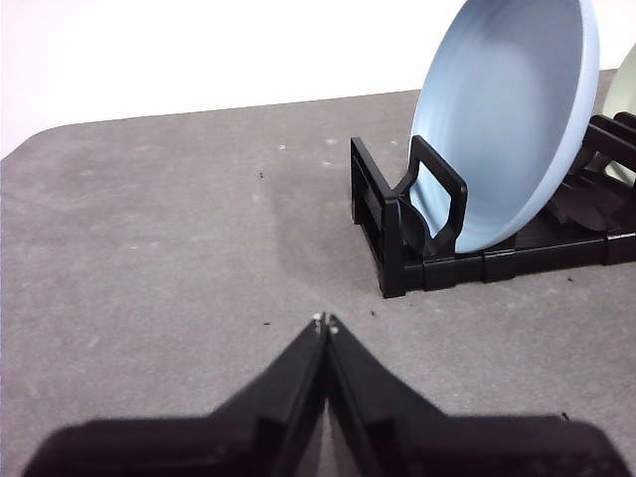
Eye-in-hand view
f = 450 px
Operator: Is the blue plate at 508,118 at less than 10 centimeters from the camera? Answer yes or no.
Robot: No
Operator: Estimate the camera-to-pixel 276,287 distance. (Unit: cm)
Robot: Approximately 33.6 centimeters
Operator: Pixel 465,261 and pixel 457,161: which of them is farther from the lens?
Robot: Pixel 457,161
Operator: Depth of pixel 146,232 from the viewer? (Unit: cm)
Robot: Approximately 41.8 centimeters
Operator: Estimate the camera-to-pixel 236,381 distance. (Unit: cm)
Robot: Approximately 26.5 centimeters
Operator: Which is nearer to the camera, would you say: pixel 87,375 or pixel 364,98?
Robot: Pixel 87,375
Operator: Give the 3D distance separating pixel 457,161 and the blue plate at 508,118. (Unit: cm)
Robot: Approximately 6.2 centimeters
